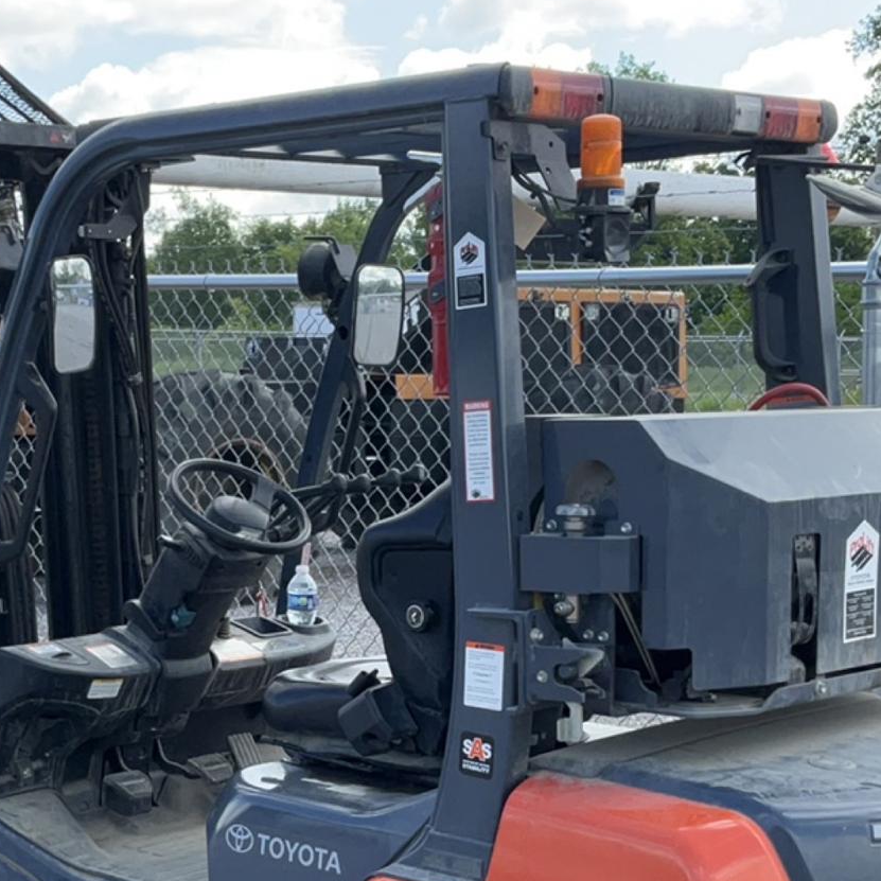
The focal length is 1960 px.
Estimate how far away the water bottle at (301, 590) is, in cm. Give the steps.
Edge pixels: (303, 561), (301, 627)
Real span ≈ 16.3 cm
Span in pixels = √((303 - 301)² + (627 - 561)²) = 66 px
Distance = focal length × real span / span in pixels = 1960 × 16.3 / 66 = 484.1 cm
